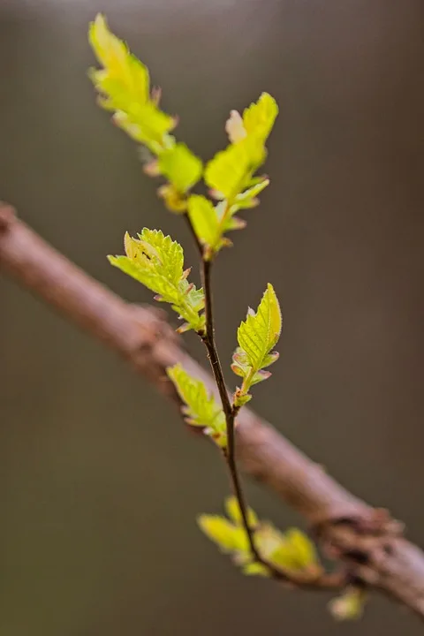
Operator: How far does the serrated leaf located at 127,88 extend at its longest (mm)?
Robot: About 19 millimeters.
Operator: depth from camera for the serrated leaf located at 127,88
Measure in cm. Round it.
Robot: Depth: 12 centimeters.
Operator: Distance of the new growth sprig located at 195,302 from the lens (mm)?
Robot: About 145 millimeters from the camera.
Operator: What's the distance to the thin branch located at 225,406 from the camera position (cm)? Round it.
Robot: The depth is 16 centimeters.
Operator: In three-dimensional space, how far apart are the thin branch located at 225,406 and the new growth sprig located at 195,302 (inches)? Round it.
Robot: Best guess: 1 inch.
